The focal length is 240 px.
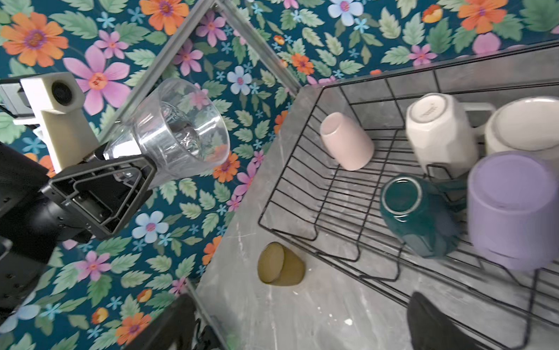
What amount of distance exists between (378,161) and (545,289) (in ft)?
0.953

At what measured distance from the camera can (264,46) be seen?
0.791 m

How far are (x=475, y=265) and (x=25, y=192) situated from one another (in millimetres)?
524

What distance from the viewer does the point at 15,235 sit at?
26.3cm

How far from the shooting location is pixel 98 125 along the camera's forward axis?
612 mm

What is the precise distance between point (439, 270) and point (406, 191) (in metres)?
0.147

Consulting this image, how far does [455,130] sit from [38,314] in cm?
94.2

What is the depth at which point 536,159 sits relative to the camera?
19.3cm

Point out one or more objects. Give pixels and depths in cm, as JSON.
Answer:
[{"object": "pale pink mug", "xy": [346, 139], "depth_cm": 44.1}, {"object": "lilac tumbler", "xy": [515, 210], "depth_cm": 19.0}]

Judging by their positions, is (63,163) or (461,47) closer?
(63,163)

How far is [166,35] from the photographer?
0.652m

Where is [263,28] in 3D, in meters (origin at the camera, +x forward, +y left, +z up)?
(0.729, 0.047, 0.423)

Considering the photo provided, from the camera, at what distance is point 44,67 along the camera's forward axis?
0.544 metres

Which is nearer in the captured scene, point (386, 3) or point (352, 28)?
point (386, 3)

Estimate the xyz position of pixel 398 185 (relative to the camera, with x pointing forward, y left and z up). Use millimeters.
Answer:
(288, -149, -12)

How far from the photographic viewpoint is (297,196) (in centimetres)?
61.5

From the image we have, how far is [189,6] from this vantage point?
2.190 ft
